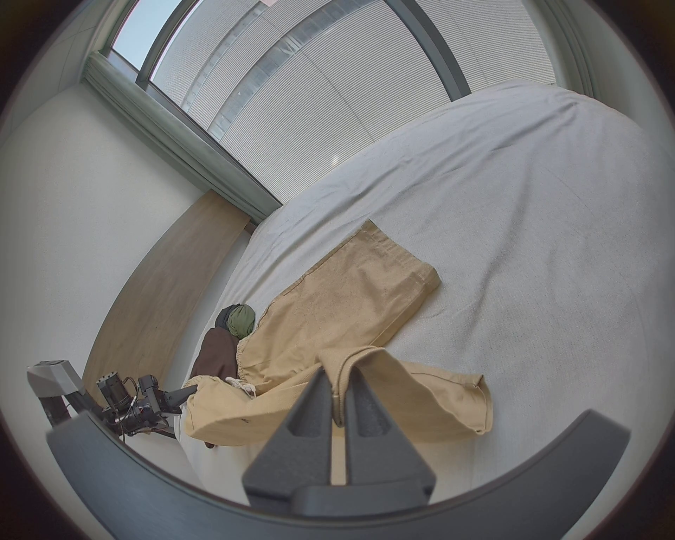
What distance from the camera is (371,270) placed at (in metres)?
0.32

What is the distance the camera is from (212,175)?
1.02 m

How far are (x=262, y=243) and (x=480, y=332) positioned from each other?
0.99m

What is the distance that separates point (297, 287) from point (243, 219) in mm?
1113

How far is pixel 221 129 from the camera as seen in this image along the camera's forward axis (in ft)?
3.03

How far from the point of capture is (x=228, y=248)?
1.12 meters

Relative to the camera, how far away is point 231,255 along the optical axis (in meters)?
1.17

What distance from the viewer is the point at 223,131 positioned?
0.94 m

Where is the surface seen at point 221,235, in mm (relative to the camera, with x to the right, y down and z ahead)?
(-783, -239, 1107)

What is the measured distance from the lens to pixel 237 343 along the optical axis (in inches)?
18.79

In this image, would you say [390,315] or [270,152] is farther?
[270,152]

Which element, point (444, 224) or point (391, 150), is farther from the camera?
point (391, 150)

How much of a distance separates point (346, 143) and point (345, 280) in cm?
100.8

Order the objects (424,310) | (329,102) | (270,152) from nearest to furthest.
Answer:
(424,310), (329,102), (270,152)

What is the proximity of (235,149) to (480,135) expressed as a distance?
139.1 centimetres

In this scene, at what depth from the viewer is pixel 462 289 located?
20.4 centimetres

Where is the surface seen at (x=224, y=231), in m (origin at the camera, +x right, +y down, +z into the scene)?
(-0.779, -0.265, 1.129)

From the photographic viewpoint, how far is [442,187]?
12.86 inches

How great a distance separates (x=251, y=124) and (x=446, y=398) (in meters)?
1.47

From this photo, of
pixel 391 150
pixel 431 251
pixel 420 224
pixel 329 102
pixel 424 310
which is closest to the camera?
pixel 424 310

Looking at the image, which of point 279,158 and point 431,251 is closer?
point 431,251

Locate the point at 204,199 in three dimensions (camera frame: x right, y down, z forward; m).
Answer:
(-0.940, -0.505, 1.076)

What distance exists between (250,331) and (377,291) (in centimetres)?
40.5
